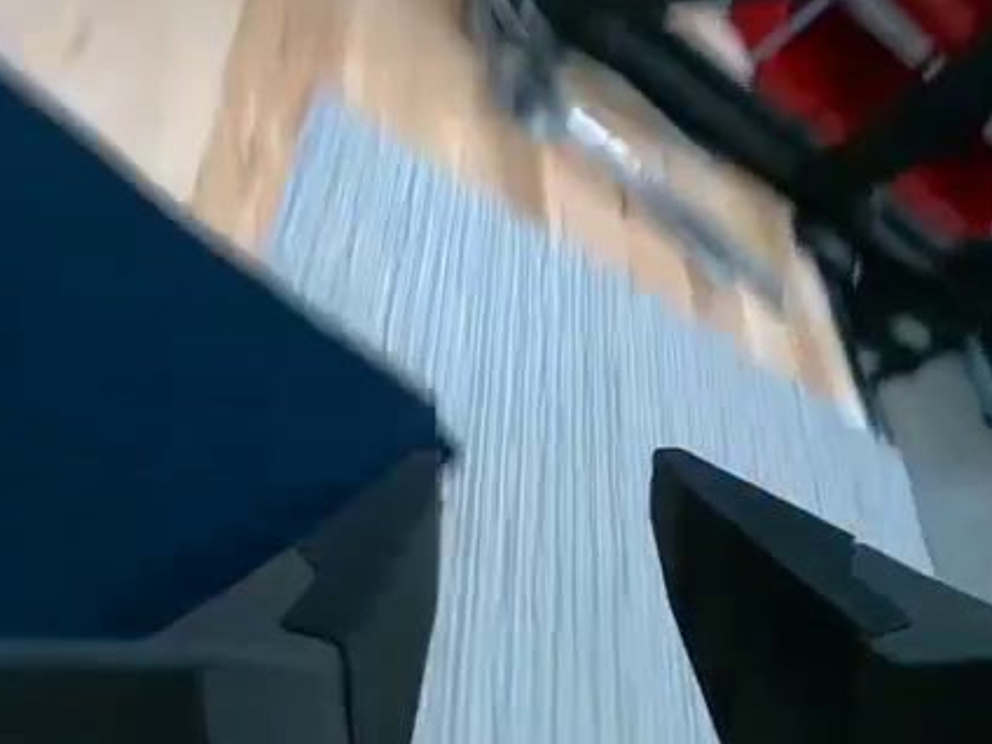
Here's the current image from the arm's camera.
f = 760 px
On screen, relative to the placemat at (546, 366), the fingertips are lower.
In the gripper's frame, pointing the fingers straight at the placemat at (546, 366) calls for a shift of 1.3 cm to the right and 4.0 cm down.
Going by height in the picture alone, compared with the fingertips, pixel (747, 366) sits higher.
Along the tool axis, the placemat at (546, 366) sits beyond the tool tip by 15.0 cm.
